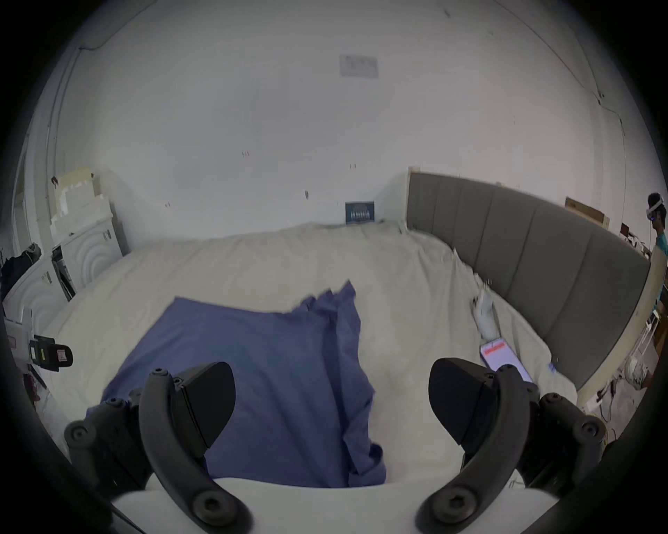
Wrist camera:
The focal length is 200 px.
So how far is the surface at (299, 247) from the surface at (228, 169) in millimetres? A rough figure will do. Just the number.

697

Estimate the distance from the camera to the surface at (360, 181). In millimetres, please. A rough figure will do. Just the number.

1069

If you measured straight from the surface at (325, 290) to the surface at (360, 181) with a ruler, what would you get in millimetres? A rough figure will do. Just the number.

794

So how far away from us is the surface at (228, 169) in this picture in millimetres? A rough figure will do. Just the number.

957

At what distance from the camera does the surface at (189, 331) appear in millimetres? A rough figure will do. Just the number.

388

Out of the surface at (325, 290) and the surface at (299, 247), which one is the farther away?

surface at (299, 247)

If I drew a straight line from the surface at (478, 299) to the surface at (277, 377), how long would it be in millimetres? A rough figure will do. Just the number.

474

Determine whether the surface at (277, 377) or the surface at (478, 299) is closer to the camera.

surface at (277, 377)

